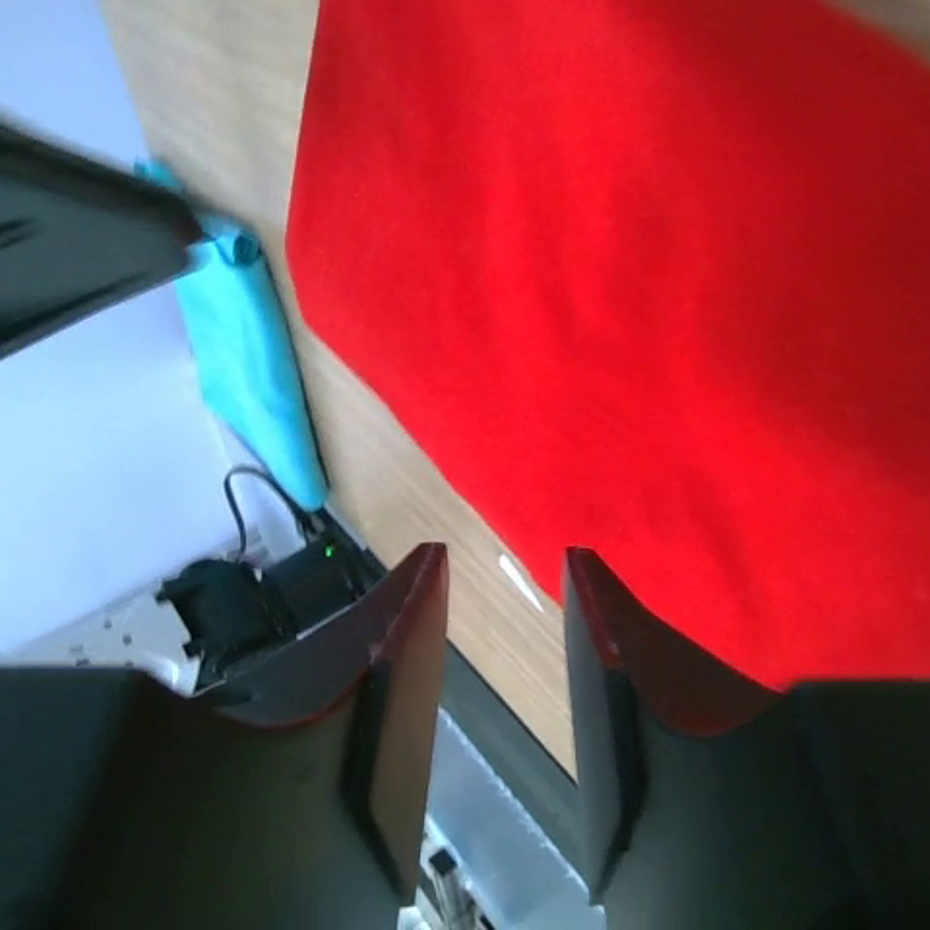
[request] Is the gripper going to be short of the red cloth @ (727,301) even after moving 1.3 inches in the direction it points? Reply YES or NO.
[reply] YES.
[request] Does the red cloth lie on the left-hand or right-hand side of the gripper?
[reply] right
